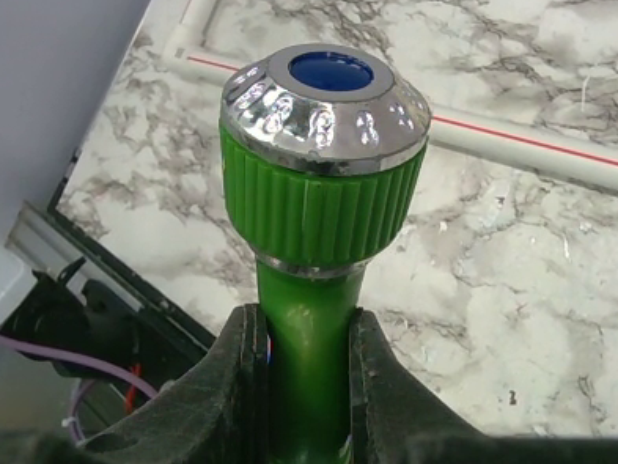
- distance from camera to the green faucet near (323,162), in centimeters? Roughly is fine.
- 10 cm
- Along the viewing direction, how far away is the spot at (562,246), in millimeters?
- 402 mm
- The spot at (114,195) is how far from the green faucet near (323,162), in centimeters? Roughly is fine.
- 64 cm
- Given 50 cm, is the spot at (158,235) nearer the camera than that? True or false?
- False
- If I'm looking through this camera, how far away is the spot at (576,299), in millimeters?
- 389 mm
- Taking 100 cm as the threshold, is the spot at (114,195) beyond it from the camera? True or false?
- False
